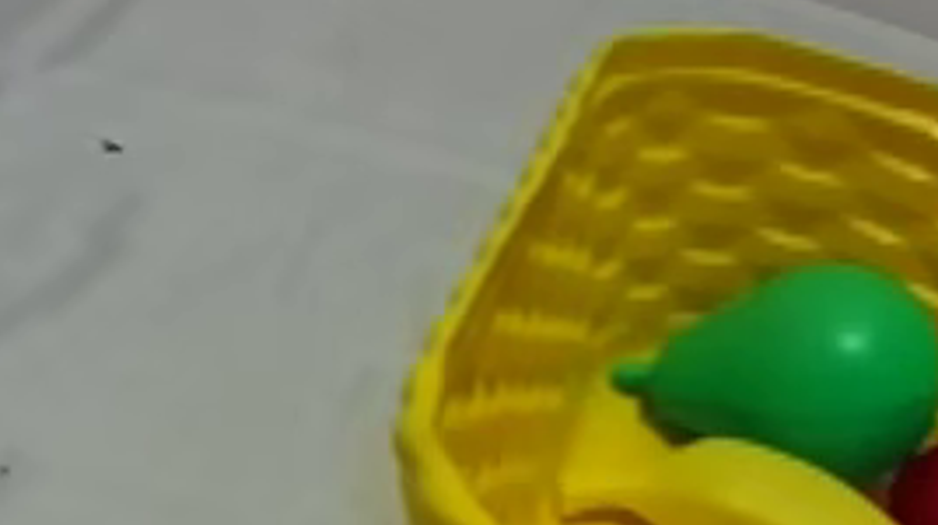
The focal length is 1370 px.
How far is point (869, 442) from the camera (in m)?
0.341
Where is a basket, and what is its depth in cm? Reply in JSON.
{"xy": [750, 159], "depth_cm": 36.3}
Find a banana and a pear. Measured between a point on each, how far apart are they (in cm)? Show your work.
Banana: pixel (740, 502), depth ≈ 32.9 cm
Pear: pixel (806, 369), depth ≈ 34.4 cm
Gap across the image ≈ 3.8 cm
Depth gap = 34.4 - 32.9 = 1.5 cm
Distance = √(gap across the image² + depth gap²) = √(3.8² + 1.5²) = 4.1 cm
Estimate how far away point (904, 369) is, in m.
0.343
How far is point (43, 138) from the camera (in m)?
0.430
